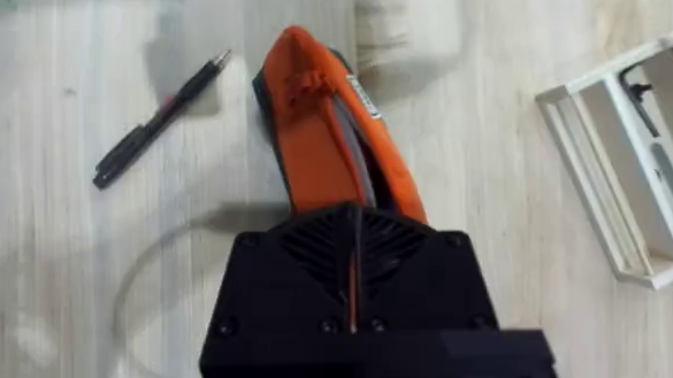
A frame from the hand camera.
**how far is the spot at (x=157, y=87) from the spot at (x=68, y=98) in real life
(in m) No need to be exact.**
About 0.06 metres.

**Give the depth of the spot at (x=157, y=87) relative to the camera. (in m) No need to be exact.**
About 0.33 metres.

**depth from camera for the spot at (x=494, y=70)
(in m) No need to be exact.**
About 0.37 metres.

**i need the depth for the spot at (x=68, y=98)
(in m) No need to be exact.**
About 0.32 metres.

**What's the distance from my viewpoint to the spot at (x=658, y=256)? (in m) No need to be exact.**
About 0.36 metres.

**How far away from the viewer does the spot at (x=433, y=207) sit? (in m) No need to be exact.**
About 0.36 metres.

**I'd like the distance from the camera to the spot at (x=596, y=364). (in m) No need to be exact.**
About 0.38 metres.

